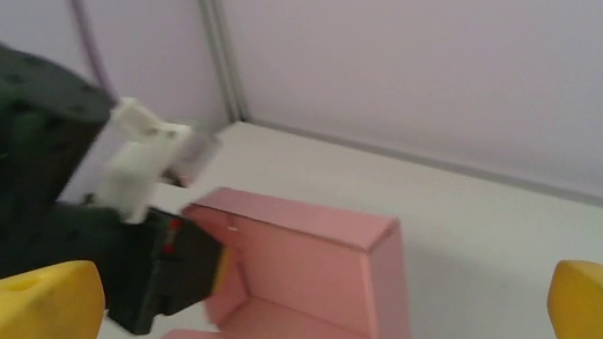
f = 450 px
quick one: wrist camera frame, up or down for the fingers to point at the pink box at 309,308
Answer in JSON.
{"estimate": "down"}
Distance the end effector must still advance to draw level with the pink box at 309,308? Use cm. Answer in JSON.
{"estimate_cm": 16.1}
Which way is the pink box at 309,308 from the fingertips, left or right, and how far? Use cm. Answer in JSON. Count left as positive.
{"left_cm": 1.3}
